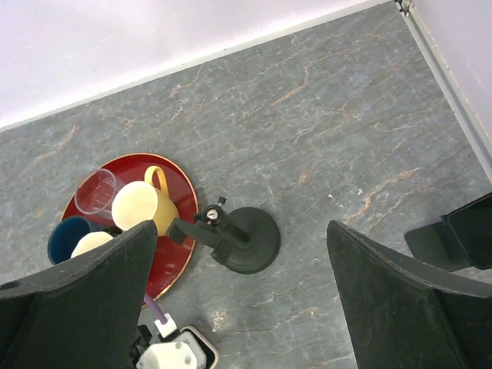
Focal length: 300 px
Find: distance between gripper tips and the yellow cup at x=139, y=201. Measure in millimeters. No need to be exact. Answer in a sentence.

The gap is 361 mm.

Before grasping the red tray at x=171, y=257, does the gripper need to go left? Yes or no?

yes

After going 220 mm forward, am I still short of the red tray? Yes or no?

no

